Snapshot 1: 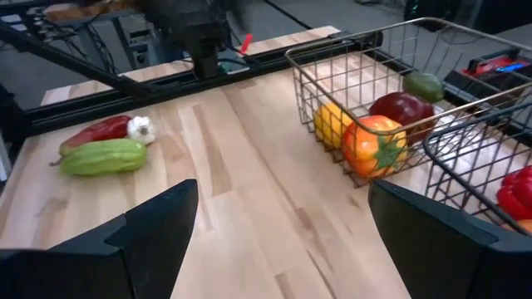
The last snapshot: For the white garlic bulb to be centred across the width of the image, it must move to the right.
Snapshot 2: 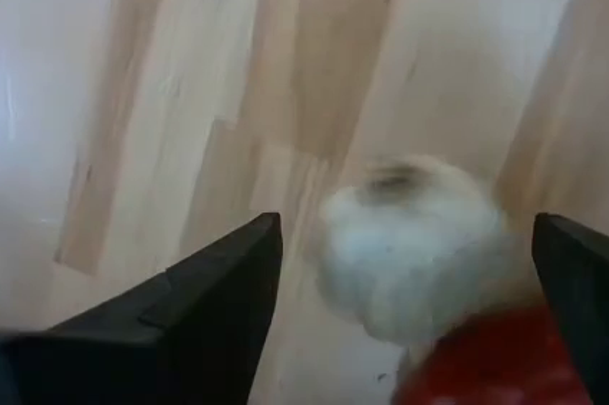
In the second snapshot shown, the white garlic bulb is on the right.
